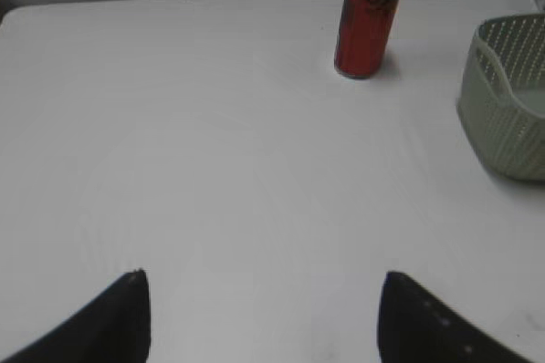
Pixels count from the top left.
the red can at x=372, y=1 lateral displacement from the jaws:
Right 0.11 m
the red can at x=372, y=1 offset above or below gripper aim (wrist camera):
Up 0.09 m
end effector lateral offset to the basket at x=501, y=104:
Right 0.21 m
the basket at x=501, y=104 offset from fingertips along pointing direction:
0.29 m
